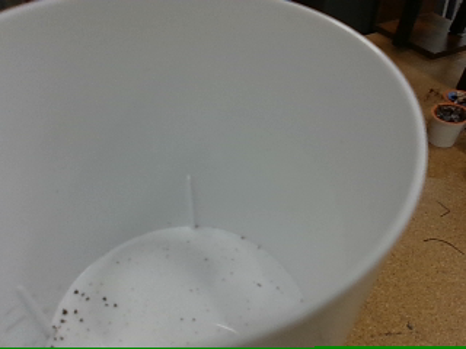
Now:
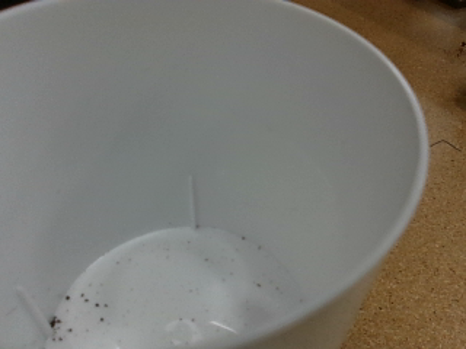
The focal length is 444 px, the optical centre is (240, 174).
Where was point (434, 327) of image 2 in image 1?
[378, 289]
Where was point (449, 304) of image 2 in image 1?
[390, 276]
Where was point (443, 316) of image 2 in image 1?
[385, 282]
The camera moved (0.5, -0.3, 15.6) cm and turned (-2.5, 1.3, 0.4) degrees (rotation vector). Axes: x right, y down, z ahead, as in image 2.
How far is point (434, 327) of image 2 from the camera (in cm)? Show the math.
Same point in image 1: (378, 289)
Lens distortion: small
Without the rotation = (378, 289) rotated by (2.5, -1.3, -0.4) degrees = (366, 267)
Disparity in x = 366 - 434 = -68 px
Pixels from centre = 366 - 240 = 126 px
Depth = (focal length * move right - pixels from centre * move ahead) / disparity = (444 * 0.5 - 126 * 15.6) / (-68) = (222 - 1965.6) / (-68) = -1743.6 / (-68) = 25.6 cm
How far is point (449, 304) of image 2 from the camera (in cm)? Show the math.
Same point in image 1: (390, 276)
Lens distortion: small
Without the rotation = (390, 276) rotated by (2.5, -1.3, -0.4) degrees = (378, 254)
Disparity in x = 378 - 449 = -71 px
Pixels from centre = 378 - 240 = 138 px
Depth = (focal length * move right - pixels from centre * move ahead) / disparity = (444 * 0.5 - 138 * 15.6) / (-71) = (222 - 2152.8) / (-71) = -1930.8 / (-71) = 27.2 cm
